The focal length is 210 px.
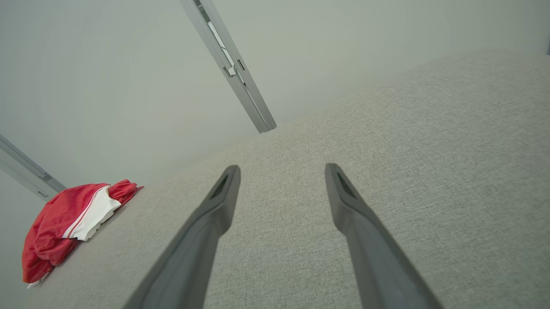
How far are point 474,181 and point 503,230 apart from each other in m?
0.049

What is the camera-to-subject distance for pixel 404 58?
65.6 centimetres

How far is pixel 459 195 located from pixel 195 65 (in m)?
0.727

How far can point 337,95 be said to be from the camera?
0.725m

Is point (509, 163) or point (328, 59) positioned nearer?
point (509, 163)

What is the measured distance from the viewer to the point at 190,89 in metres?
0.725

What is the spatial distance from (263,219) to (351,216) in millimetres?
195

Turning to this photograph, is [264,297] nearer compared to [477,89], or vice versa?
[264,297]

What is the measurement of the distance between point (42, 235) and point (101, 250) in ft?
0.587

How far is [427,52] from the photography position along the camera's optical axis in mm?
643

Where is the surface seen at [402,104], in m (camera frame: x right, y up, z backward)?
(0.199, 0.077, -0.325)

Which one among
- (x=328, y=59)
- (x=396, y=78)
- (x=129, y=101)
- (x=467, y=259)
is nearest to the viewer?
(x=467, y=259)

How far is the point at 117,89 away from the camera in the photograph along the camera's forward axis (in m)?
0.729

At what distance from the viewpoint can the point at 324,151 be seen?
310 millimetres

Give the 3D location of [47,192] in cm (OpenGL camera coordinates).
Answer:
(-99.5, -17.0, -88.6)

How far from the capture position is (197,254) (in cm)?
6.5

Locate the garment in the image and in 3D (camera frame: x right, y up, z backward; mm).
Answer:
(64,223), at (-484, -163, -470)

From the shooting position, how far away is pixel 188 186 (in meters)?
0.427
